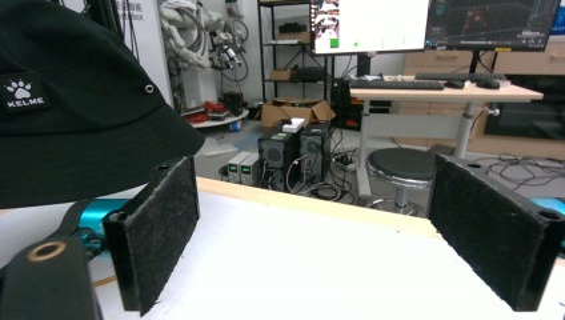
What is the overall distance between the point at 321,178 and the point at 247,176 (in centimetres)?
49.2

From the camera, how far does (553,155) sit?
2.155 metres

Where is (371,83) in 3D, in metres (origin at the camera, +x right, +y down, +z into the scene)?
(0.462, -0.397, 1.506)

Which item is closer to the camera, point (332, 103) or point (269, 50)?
point (332, 103)

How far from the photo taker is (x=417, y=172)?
1.060 metres

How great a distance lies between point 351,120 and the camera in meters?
2.966

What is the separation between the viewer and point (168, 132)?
0.323 meters

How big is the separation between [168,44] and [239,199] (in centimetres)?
259.3

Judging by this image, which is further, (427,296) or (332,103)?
(332,103)

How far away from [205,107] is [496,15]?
2.476m

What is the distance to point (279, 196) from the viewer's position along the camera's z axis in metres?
0.524

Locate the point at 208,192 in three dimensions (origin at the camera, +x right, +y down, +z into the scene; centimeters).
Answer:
(-13.5, 6.0, 52.9)

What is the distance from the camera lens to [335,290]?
313mm

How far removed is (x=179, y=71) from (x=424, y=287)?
3163 mm

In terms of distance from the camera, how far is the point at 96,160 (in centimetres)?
27.4

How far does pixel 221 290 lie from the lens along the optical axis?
316 millimetres

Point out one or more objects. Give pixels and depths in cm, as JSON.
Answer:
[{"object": "hat", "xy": [73, 100], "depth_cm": 28.1}]

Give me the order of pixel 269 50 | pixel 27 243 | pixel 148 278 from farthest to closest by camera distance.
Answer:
pixel 269 50
pixel 27 243
pixel 148 278
